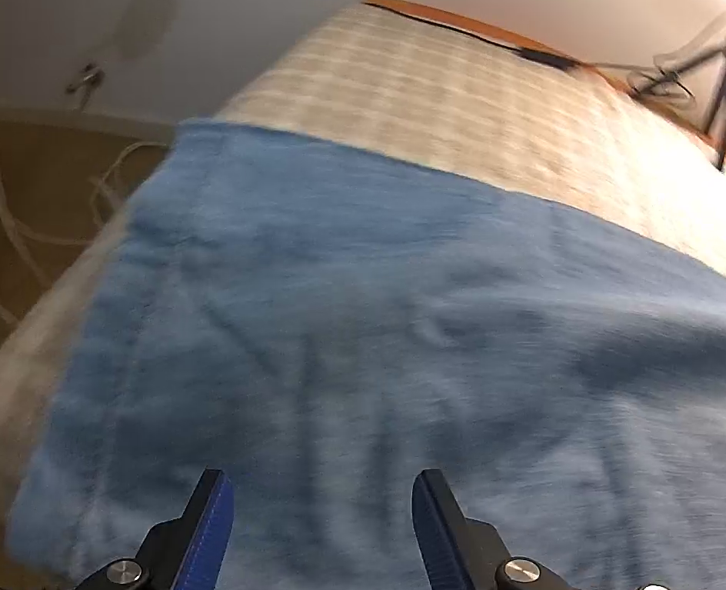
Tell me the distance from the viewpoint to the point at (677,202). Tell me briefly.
Its depth is about 0.312m.

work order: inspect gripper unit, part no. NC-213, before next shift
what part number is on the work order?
NC-213

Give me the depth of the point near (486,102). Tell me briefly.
I'd say 0.343m.

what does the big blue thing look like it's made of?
it looks like woven fabric, a lot like denim.

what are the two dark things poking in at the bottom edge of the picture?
they're the two fingers of the gripper.

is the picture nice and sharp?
no, it's a bit soft and blurry.

